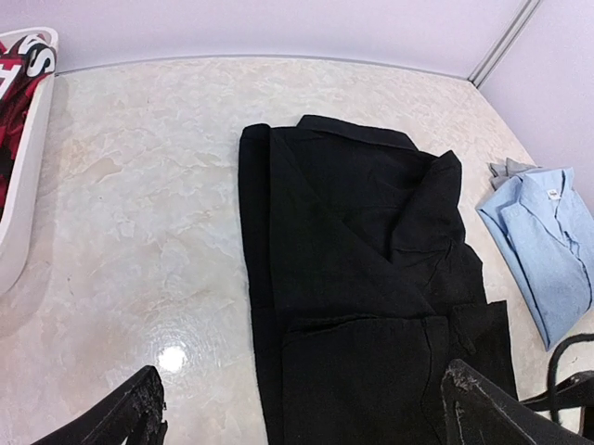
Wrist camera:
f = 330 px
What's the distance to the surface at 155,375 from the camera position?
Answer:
approx. 4 inches
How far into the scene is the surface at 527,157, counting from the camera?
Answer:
approx. 23 inches
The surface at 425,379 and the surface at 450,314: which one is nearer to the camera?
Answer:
the surface at 425,379
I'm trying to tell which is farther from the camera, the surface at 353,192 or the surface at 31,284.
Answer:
the surface at 353,192
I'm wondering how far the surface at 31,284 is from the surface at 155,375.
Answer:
approx. 9 inches
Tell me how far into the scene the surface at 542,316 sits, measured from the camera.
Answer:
approx. 13 inches
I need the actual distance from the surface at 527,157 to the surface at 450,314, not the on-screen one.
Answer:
approx. 20 inches
